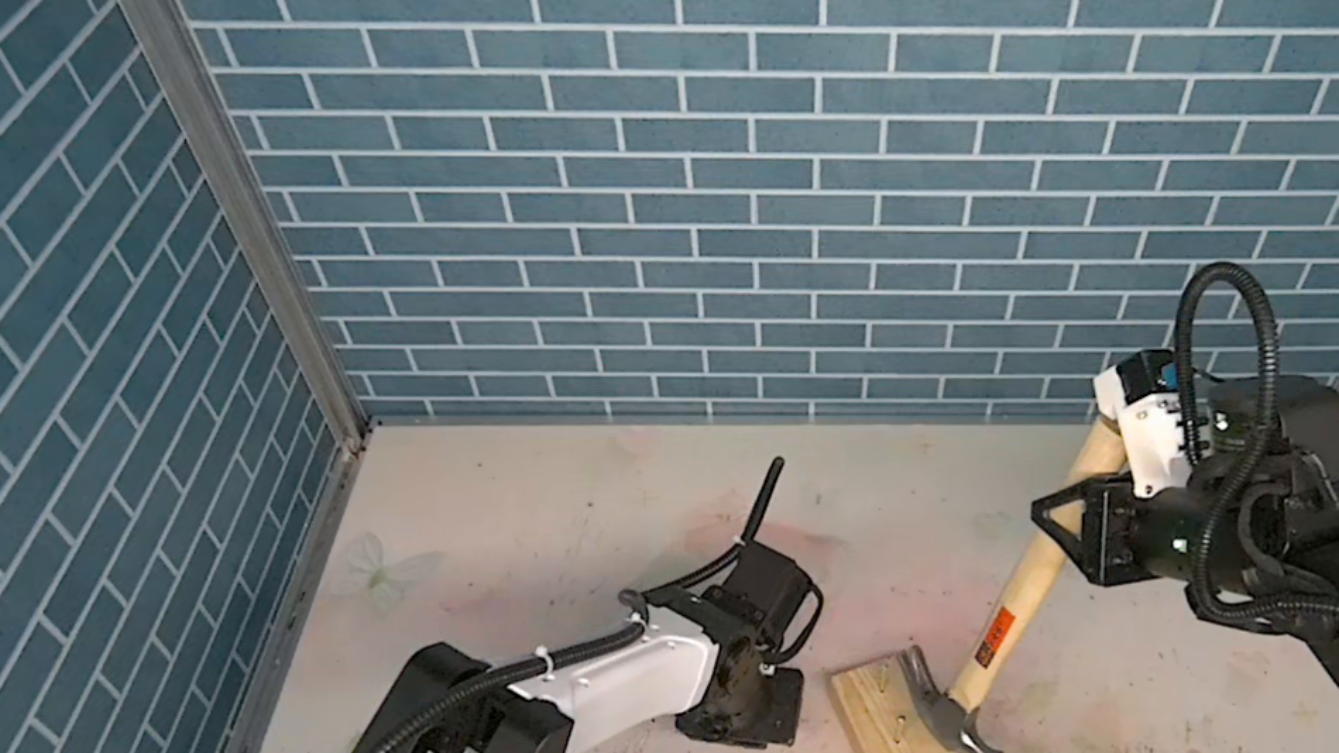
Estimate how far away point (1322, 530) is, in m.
0.555
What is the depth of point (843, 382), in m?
1.231
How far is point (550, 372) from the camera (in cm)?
123.0
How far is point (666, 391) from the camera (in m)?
1.246
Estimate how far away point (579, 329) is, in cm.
117.1
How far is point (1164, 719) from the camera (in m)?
0.993
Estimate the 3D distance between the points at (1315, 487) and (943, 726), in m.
0.402
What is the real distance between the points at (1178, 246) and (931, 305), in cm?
26.2
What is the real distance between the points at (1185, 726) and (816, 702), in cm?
35.1
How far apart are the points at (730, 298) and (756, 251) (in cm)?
7.1
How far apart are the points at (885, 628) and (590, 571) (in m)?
0.317
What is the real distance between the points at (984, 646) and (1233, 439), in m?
0.307
